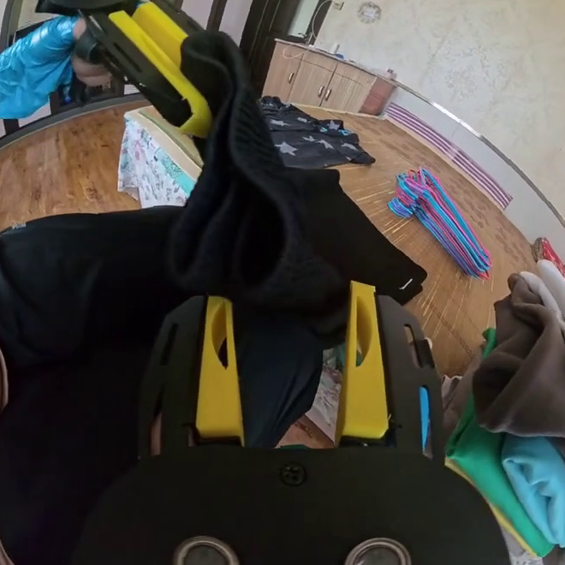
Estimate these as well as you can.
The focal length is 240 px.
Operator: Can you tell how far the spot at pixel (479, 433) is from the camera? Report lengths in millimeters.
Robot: 123mm
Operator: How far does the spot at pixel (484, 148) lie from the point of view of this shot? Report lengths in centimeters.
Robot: 106.4cm
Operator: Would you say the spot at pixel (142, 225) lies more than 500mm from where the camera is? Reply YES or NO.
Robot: NO
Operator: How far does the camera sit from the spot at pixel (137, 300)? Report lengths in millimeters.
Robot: 189mm
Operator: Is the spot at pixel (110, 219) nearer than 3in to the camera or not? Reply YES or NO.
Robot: NO
